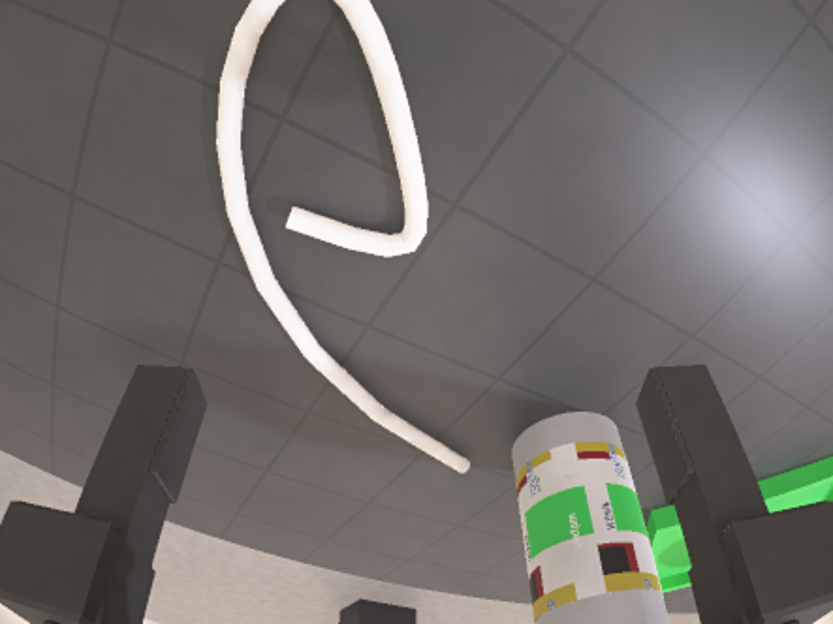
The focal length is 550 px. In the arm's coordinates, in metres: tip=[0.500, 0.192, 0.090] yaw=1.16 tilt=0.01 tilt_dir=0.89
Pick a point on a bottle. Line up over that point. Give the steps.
Bottle: pixel (583, 525)
Going straight down, the gripper lands at: (418, 227)
Error right in the picture ≈ 0.056 m
Error up in the picture ≈ -0.092 m
Picture right, in the arm's axes = (cos(yaw), sin(yaw)) = (cos(1.16), sin(1.16)) = (0.399, 0.917)
Picture up, in the arm's axes = (-sin(yaw), cos(yaw)) = (-0.917, 0.399)
Move = error right × picture right + error up × picture up = 0.056 × (0.399, 0.917) + (-0.092) × (-0.917, 0.399) = (0.107, 0.015) m
New position = tip + move = (0.500, 0.192) + (0.107, 0.015) = (0.607, 0.207) m
Length of the move = √(0.107² + 0.015²) = 0.108 m
Lined up to begin with (within 0.02 m)? 0.108 ≥ 0.02, so no
